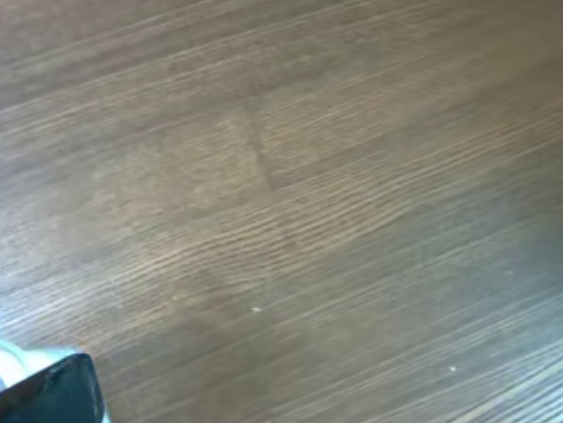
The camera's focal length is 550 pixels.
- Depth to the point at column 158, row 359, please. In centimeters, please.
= 32
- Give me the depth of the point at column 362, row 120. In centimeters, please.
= 34
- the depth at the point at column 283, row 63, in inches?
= 14
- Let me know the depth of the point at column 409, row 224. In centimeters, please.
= 33
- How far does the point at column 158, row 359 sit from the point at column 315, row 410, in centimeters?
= 9
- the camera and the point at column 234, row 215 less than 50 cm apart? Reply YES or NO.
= YES.
